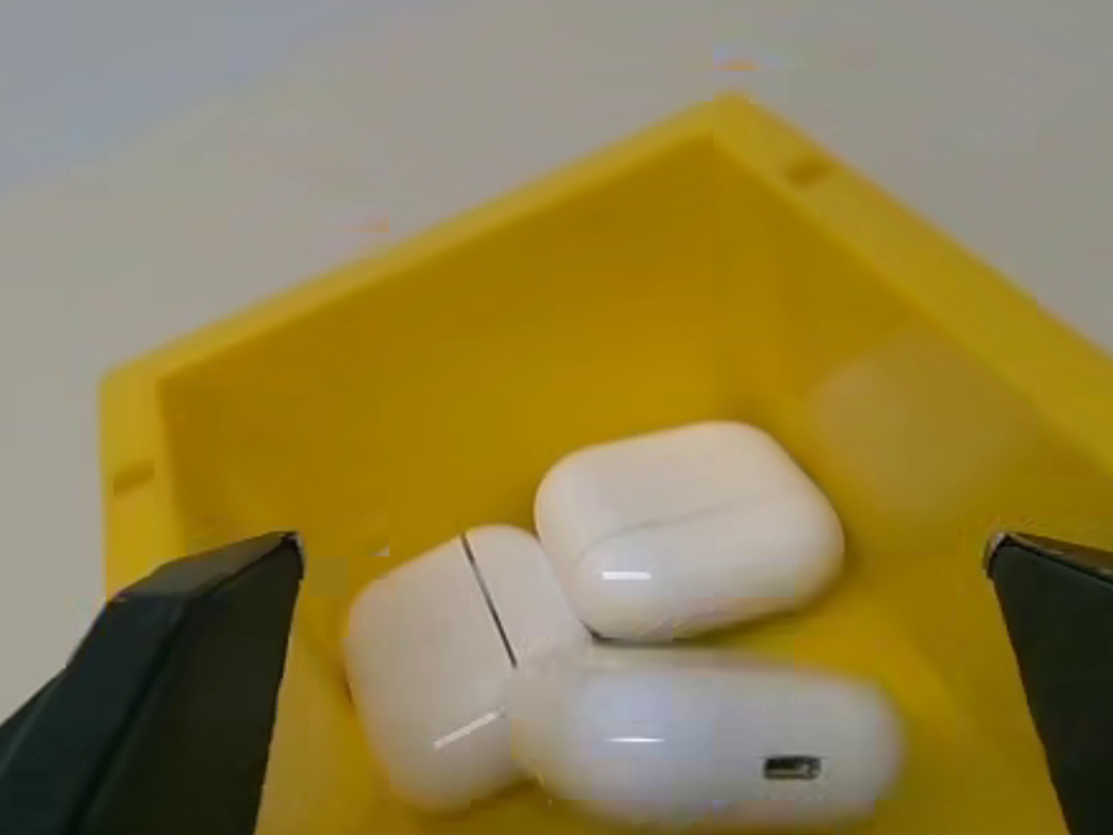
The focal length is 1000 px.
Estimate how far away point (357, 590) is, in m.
0.184
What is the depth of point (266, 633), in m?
0.092
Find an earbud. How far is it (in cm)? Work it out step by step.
Position in the image: (679, 742)
Edge pixels: (512, 730), (901, 753)
Size in pixels = sqrt((901 - 512)^2 + (753 - 730)^2) = 390 px
Real size ≈ 5.6 cm
Depth = focal length * real size / size in pixels = 1000 * 5.6 / 390 = 14.4 cm
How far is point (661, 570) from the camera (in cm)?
16.2
